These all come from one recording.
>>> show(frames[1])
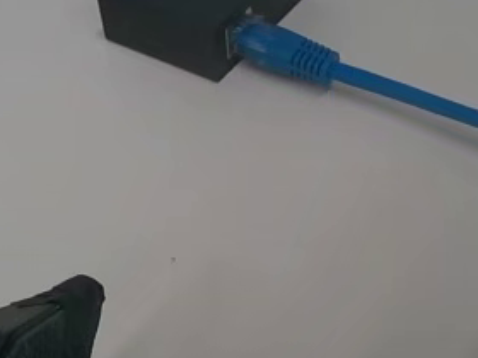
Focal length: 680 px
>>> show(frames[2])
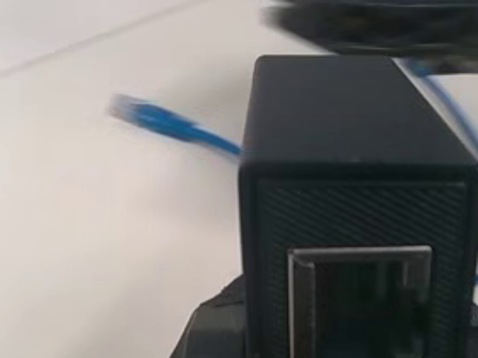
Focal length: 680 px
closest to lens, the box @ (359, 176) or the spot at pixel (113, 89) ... The box @ (359, 176)
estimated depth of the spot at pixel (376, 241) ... 6.0 centimeters
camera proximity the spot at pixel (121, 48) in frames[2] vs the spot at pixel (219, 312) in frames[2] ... The spot at pixel (219, 312) in frames[2]
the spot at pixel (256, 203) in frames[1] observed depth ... 17.4 centimeters
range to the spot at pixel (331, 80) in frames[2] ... 8.7 centimeters
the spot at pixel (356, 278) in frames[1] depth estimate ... 15.4 centimeters
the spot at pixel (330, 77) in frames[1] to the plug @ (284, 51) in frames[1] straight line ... 1.5 centimeters
